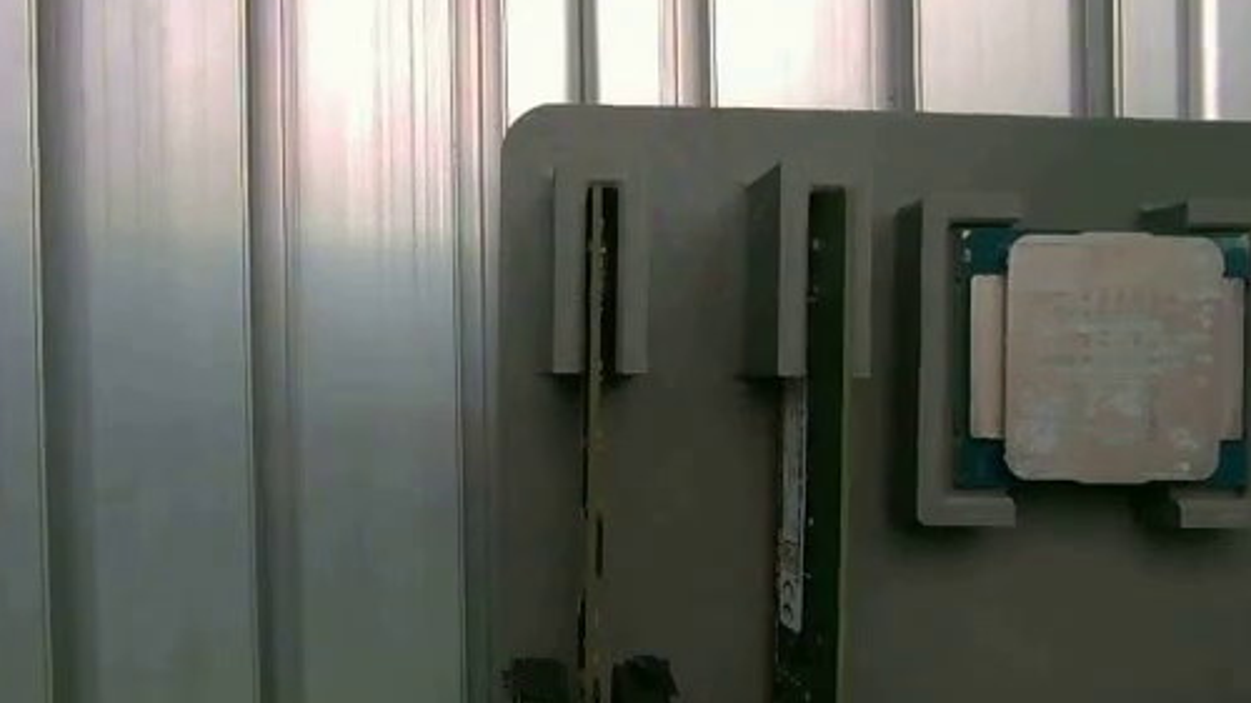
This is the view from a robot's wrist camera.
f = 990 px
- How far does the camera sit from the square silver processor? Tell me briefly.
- 6.6 inches or so.
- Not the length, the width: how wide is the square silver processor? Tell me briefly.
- Around 1.6 inches across.
